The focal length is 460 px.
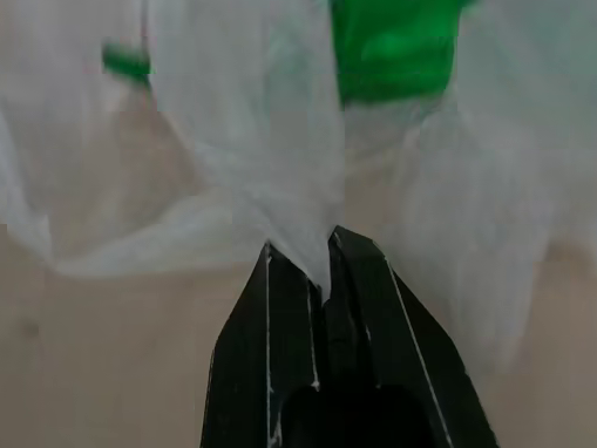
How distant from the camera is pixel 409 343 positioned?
0.06 m

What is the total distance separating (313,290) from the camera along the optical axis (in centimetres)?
7.1

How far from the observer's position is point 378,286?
2.71 inches

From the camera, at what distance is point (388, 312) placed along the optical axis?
66 mm

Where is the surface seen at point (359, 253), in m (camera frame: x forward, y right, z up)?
(0.074, 0.009, -0.005)

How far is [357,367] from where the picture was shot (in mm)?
61

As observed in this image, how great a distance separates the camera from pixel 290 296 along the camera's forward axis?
68mm

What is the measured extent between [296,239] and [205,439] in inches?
1.30

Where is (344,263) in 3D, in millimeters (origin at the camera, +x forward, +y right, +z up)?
(73, 7, -6)

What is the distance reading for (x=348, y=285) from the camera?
7.0 cm

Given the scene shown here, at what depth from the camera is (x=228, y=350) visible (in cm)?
6.2

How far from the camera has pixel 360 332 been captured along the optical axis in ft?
0.21

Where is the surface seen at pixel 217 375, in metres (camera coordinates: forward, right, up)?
(0.059, -0.010, -0.019)
